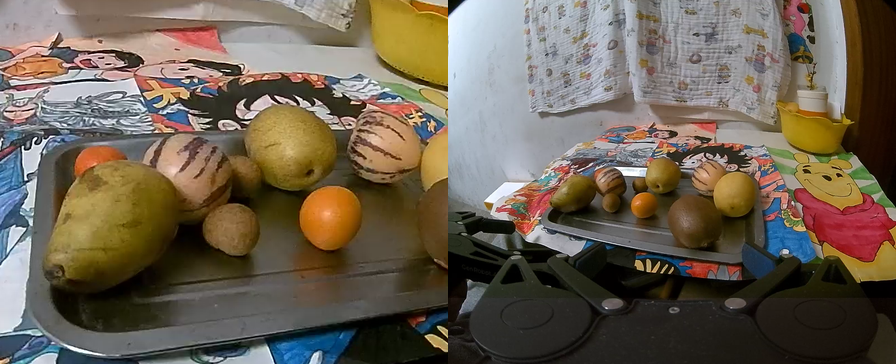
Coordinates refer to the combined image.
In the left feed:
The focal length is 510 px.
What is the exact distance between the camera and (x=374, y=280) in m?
0.259

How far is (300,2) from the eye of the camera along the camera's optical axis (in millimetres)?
628

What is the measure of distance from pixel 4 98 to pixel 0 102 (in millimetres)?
12

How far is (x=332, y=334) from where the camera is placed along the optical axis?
0.706ft

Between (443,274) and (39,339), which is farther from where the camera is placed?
(443,274)

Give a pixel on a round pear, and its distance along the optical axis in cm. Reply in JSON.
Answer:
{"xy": [289, 146], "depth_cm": 30.4}

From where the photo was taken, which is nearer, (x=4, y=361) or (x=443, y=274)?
(x=4, y=361)

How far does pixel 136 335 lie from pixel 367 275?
0.136 metres

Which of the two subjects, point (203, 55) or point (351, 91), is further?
point (203, 55)

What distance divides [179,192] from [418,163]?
177 mm

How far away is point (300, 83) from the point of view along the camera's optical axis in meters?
0.523

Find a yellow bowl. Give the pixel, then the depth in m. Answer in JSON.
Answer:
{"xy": [435, 44], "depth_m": 0.556}

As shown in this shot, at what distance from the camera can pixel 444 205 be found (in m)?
0.253

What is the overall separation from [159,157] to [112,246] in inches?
2.81

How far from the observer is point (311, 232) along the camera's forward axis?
26.5 cm

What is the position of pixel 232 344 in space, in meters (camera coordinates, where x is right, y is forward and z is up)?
(0.004, 0.210, -0.070)

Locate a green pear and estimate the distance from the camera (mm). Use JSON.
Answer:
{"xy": [112, 225], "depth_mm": 208}

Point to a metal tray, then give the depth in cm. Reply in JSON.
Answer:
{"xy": [231, 300], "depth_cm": 23.6}

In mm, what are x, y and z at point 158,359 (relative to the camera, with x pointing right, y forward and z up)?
(-26, 197, -73)

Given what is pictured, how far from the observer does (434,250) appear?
0.257 metres

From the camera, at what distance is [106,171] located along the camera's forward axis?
0.223 meters
